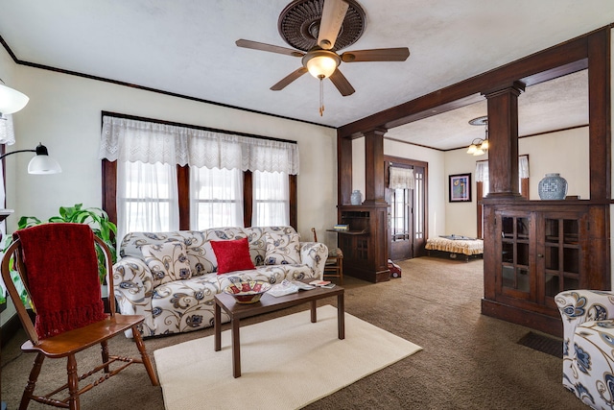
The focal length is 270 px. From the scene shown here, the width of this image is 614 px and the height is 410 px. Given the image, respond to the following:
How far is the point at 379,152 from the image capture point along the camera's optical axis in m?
4.48

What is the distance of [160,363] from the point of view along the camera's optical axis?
206 cm

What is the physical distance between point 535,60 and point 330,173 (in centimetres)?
312

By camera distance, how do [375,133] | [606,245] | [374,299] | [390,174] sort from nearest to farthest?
[606,245], [374,299], [375,133], [390,174]

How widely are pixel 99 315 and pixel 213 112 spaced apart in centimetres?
289

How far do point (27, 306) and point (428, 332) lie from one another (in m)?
3.87

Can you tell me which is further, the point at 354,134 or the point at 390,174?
the point at 390,174

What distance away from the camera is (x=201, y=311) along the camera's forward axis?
8.65 ft

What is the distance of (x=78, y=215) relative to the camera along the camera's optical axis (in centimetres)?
257

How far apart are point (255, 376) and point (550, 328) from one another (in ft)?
8.61

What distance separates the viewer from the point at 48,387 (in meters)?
1.79

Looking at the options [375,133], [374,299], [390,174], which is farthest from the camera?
[390,174]

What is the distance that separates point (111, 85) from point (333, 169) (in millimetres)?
3455

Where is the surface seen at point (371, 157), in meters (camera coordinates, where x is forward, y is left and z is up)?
(4.46, -1.06, 0.77)

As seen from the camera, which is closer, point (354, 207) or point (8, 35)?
point (8, 35)

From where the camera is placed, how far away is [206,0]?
1.95m

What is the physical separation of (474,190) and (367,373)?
6097 mm

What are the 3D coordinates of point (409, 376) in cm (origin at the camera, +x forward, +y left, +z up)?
(188, -71, -119)

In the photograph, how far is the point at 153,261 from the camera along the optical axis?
2.79m

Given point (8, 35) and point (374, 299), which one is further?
point (374, 299)

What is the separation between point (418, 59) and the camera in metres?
2.72

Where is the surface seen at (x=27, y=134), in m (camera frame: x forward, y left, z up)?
(2.79, 2.87, 0.72)

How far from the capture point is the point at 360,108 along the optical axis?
411 cm
